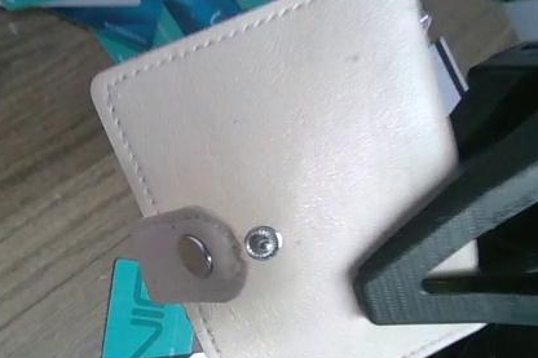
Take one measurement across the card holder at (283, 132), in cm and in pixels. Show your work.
Physical span ≈ 8.1 cm
Opposite edges: (142, 268), (453, 143)
Span in the image = √((453 - 142)² + (268 - 143)²) = 335 px
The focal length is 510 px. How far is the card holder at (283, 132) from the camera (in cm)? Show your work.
Depth = focal length · physical span / span in the image = 510 · 8.1 / 335 = 12.3 cm
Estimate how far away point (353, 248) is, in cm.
12.8
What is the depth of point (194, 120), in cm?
11.5
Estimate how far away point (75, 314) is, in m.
0.274
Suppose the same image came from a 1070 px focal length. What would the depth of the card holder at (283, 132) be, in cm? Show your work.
Depth = focal length · physical span / span in the image = 1070 · 8.1 / 335 = 25.9 cm
